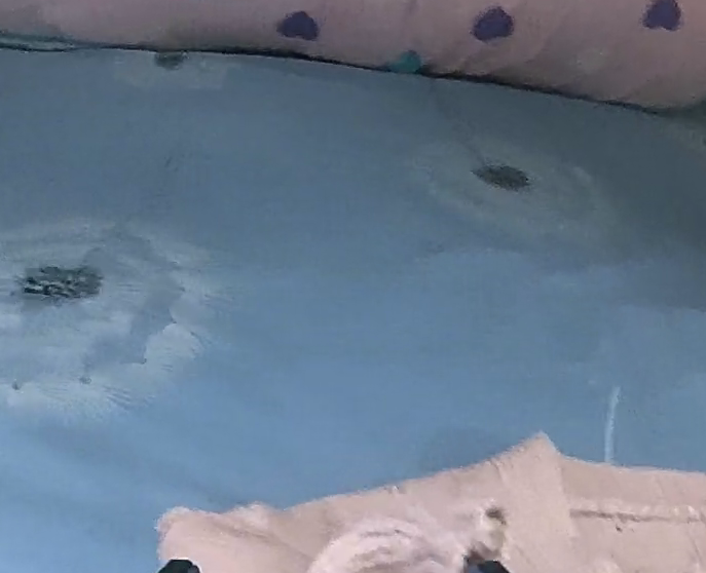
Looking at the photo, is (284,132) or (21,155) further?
(284,132)

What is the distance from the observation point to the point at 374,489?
28.4 cm

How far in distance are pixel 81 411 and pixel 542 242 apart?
1.069 ft

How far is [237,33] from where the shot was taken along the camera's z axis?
732 millimetres

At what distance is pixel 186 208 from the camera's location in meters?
0.477

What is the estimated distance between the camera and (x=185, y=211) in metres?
0.476

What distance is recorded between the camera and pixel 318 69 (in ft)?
2.470

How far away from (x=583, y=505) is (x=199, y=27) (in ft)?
1.978

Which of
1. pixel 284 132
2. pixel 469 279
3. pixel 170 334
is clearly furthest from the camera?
pixel 284 132

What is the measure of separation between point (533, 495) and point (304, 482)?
0.091 meters

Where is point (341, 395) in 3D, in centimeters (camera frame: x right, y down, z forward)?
(-0.5, 4.9, 34.3)

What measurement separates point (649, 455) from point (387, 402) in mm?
127

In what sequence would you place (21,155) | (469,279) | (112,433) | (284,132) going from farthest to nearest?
(284,132) > (21,155) > (469,279) > (112,433)

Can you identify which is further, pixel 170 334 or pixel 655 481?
pixel 170 334

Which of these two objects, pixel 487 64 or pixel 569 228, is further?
pixel 487 64

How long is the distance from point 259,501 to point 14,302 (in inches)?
7.09

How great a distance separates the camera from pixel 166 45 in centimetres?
74.7

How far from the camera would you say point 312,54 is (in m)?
0.762

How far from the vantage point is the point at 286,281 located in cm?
41.8

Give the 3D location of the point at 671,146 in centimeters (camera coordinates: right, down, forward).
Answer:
(33.4, -15.6, 75.7)

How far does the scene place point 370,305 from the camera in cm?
41.1

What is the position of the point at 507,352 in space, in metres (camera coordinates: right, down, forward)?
(0.080, 0.033, 0.391)

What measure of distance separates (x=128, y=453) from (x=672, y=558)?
0.225 metres
